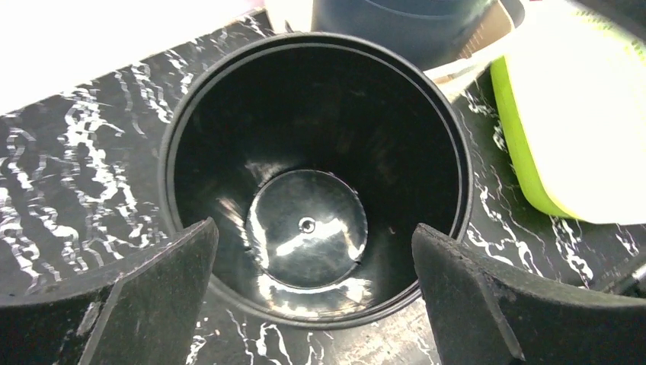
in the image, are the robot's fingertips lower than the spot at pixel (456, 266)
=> no
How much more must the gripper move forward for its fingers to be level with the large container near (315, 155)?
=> 25.1 cm
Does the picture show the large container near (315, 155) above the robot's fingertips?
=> yes
